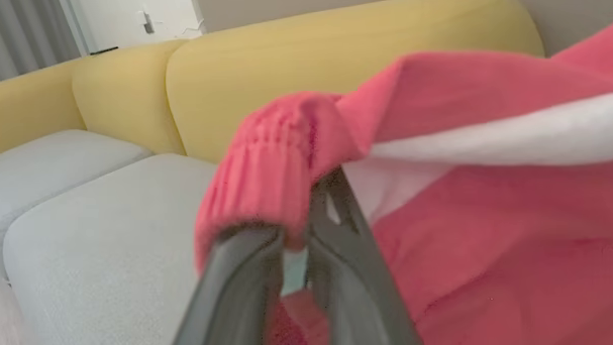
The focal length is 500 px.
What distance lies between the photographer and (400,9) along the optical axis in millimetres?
853

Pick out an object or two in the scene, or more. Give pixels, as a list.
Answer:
- garment (606,240)

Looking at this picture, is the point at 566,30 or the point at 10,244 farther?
the point at 10,244

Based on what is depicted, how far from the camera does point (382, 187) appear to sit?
127mm

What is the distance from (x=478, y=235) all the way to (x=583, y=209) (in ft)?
0.106

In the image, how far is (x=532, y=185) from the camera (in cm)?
13.6

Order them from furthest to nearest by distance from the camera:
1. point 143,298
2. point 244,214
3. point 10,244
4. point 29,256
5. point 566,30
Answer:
1. point 10,244
2. point 29,256
3. point 566,30
4. point 143,298
5. point 244,214

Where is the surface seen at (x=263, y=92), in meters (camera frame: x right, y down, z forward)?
(-0.099, -0.187, 1.137)

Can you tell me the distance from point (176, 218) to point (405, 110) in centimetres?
97.4

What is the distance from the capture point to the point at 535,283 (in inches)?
5.78

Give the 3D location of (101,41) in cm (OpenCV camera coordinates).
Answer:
(-123.4, -78.8, 288.8)

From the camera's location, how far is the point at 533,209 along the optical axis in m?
0.137

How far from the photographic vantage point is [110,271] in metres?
0.897

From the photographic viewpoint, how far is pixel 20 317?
1.565 m

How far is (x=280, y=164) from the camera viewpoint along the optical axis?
0.287 feet

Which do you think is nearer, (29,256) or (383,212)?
(383,212)

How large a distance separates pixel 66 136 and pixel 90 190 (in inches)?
43.22

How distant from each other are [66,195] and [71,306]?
643 millimetres
